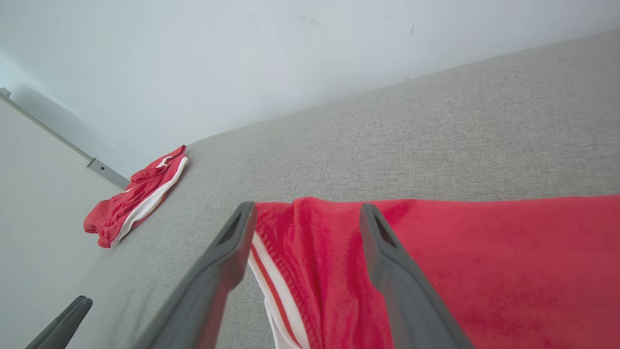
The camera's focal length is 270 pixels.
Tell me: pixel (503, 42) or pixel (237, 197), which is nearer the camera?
pixel (237, 197)

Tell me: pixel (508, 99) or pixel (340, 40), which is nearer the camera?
pixel (508, 99)

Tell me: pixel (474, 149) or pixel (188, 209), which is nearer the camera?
pixel (474, 149)

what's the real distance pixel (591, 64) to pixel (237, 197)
40.5 cm

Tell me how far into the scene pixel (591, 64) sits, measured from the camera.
23.8 cm

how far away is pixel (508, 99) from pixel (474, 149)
7.5 cm

